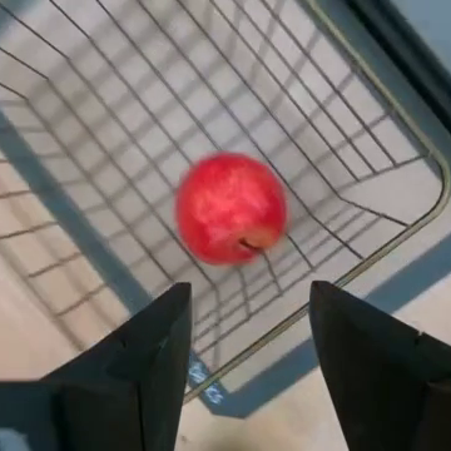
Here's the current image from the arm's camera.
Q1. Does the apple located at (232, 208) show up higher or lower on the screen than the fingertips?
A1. Higher.

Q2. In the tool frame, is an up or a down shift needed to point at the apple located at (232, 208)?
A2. Down.

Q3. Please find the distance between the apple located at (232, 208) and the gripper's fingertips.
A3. Approximately 164 millimetres.

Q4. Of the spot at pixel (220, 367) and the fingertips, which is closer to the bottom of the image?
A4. The spot at pixel (220, 367).

